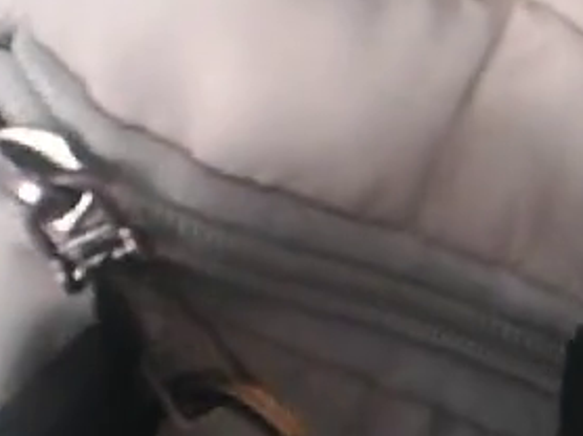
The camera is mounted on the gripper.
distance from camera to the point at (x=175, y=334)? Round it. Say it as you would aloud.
Twelve centimetres.
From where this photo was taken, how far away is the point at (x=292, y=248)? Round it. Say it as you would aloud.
Twelve centimetres.
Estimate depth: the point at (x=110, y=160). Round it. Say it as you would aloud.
Twelve centimetres.
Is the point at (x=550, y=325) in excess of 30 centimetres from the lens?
Nope.
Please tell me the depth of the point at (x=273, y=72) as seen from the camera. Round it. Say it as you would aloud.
Twelve centimetres.
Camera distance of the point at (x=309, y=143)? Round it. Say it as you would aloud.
Twelve centimetres.
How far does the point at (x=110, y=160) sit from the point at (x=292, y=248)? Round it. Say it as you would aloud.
Two centimetres.
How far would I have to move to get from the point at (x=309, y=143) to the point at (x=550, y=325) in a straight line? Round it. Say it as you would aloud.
Three centimetres.
